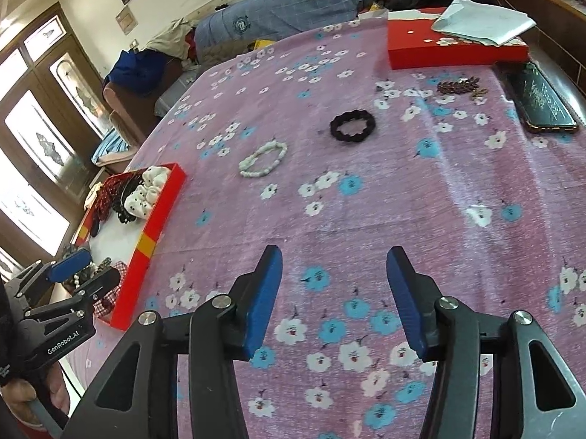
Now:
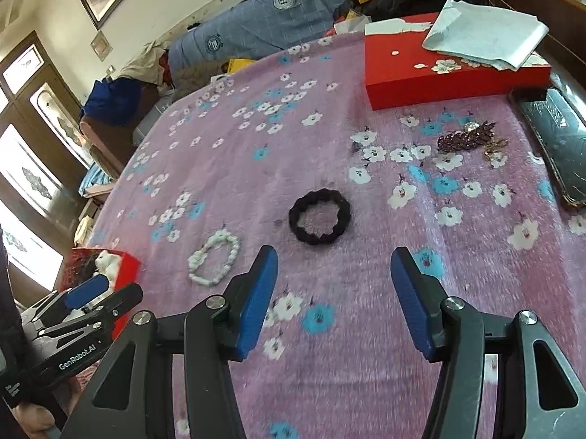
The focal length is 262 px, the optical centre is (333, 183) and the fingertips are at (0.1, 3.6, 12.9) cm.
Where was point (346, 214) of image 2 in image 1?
[372, 123]
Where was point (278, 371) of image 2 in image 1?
[317, 222]
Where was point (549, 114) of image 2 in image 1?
[523, 78]
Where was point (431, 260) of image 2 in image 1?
[430, 144]
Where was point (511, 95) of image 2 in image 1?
[495, 64]
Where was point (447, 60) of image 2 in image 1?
[448, 38]
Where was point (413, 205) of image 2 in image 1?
[419, 117]
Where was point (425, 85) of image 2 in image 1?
[431, 53]
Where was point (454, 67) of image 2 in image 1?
[452, 42]
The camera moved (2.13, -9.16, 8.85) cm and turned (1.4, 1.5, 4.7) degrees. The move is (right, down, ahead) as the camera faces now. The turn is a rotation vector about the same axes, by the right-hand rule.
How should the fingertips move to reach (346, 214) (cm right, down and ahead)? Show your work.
Same point in image 1: (372, 123)
Lens distortion: small
With the camera's turn undone = (372, 123) rotated by (-1.4, -1.5, -4.7) degrees = (360, 127)
Parallax in y = 127 - 214 = -87 px
Pixels from centre = 127 - 183 = -56 px
Depth = (focal length * move down - pixels from centre * move ahead) / parallax = (262 * (-9.16) - (-56) * 8.85) / (-87) = (-2399.92 - (-495.6)) / (-87) = -1904.32 / (-87) = 21.9 cm
Right of the camera = (x - centre x) * depth / focal length = (346 - 333) * 21.9 / 262 = 1.1 cm
Down from the camera = (y - centre y) * depth / focal length = (214 - 183) * 21.9 / 262 = 2.6 cm
From the fingertips = (right, down, depth) - fingertips = (1.1, 2.6, 21.9) - (0.1, 3.6, 12.9) = (1.0, -1.0, 9.0) cm
Would the fingertips close on that exact spot? no
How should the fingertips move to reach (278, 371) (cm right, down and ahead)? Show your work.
Same point in image 1: (317, 222)
Lens distortion: too large to triangulate
Estimated depth ~ 15.2 cm
Right of the camera ~ -4.0 cm
Down from the camera ~ 13.7 cm
From the fingertips = (right, down, depth) - fingertips = (-4.0, 13.7, 15.2) - (0.1, 3.6, 12.9) = (-4.1, 10.1, 2.3) cm
Would the fingertips close on that exact spot? no
